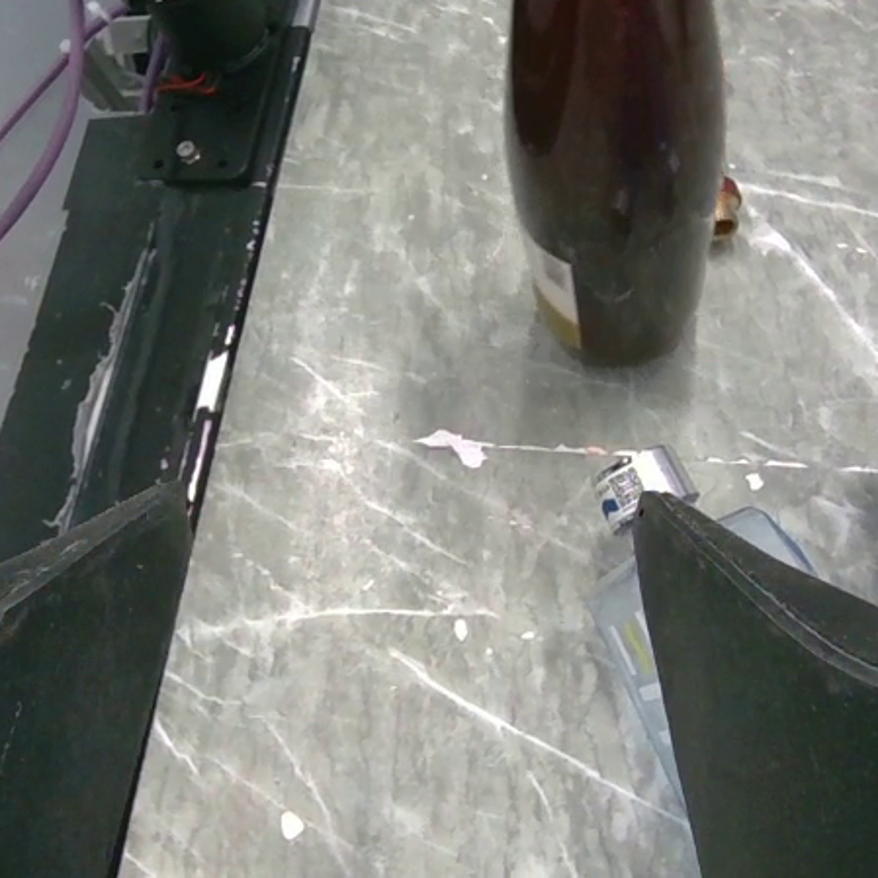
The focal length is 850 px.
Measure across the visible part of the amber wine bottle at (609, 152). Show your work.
True size ~ 7.0 cm
Opposite edges: (507, 152), (722, 152)
Size in pixels = 722 - 507 = 215 px
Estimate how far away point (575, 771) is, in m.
0.339
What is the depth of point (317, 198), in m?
0.468
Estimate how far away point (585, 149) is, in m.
0.262
